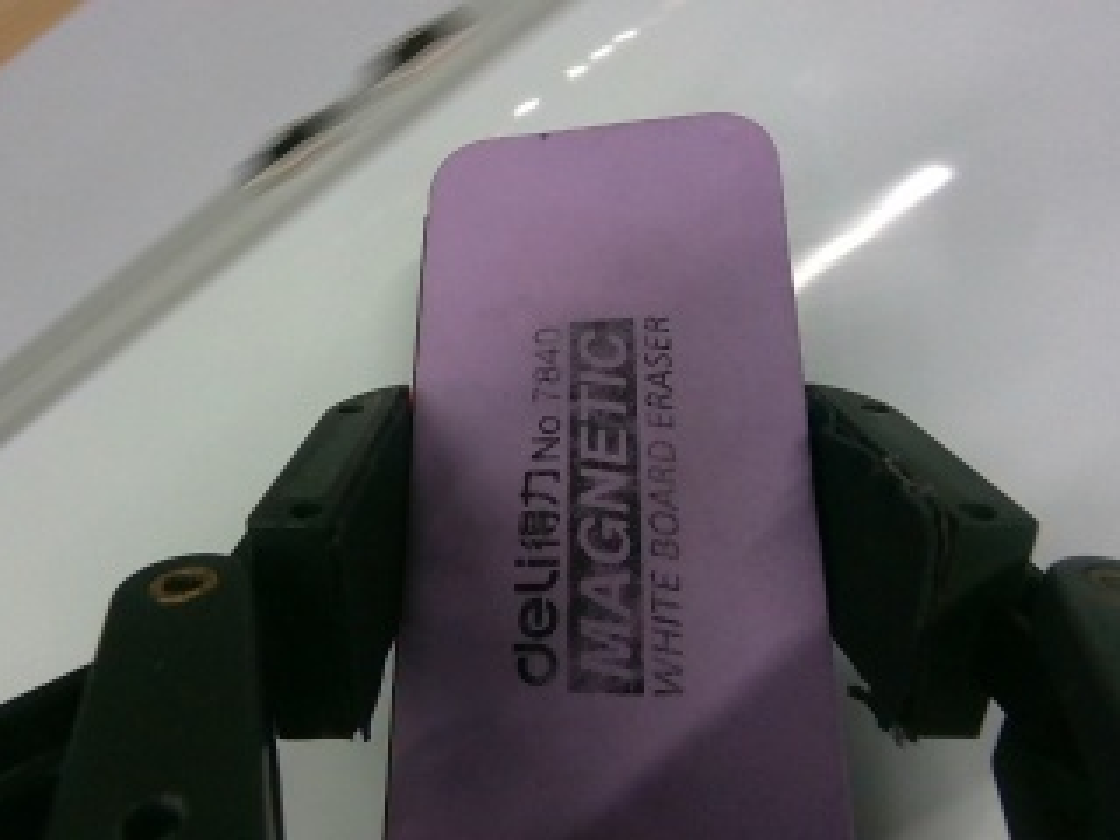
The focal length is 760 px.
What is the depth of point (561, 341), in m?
0.09
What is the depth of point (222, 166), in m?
0.18
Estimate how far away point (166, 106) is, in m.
0.19
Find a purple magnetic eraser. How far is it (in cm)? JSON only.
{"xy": [617, 708], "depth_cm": 7.5}
